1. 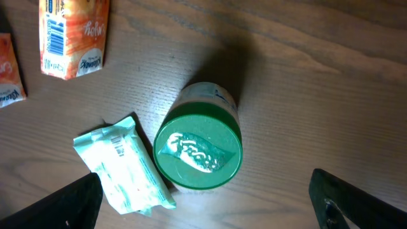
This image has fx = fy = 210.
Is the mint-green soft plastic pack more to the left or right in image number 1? Left
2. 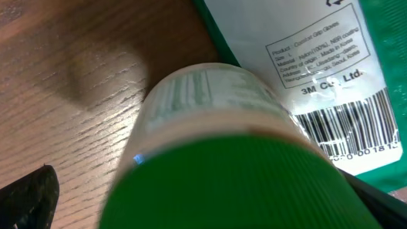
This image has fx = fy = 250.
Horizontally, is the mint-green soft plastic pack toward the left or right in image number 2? Right
